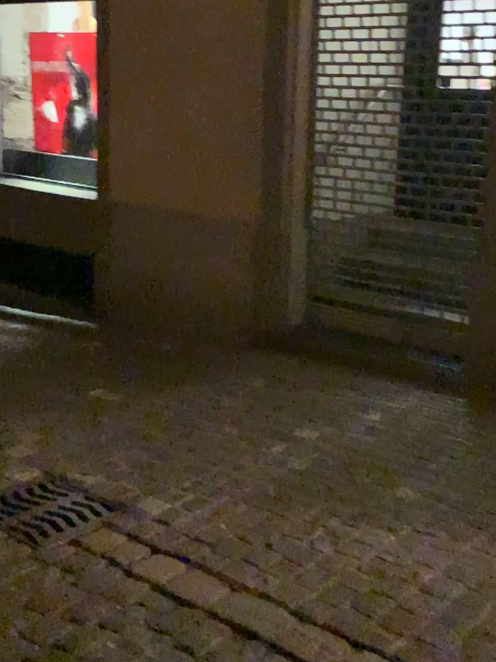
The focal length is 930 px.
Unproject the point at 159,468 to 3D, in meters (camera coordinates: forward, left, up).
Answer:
(3.76, 0.35, -0.54)

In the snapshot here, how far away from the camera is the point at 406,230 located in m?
4.86

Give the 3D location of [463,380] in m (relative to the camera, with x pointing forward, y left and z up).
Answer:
(4.60, -1.06, -0.24)

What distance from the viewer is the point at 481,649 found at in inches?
98.8

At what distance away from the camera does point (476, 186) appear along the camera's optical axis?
4486 mm

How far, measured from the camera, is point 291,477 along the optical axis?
3.62 meters

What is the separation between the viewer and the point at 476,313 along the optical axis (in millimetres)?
4383

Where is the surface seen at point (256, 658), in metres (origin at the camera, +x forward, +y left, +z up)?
(2.53, -0.02, -0.85)

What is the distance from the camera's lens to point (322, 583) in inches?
113

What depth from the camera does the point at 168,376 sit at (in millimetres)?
4838

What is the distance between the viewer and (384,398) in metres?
4.47

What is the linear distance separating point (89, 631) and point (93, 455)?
4.28 ft

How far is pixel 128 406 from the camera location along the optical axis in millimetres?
4430
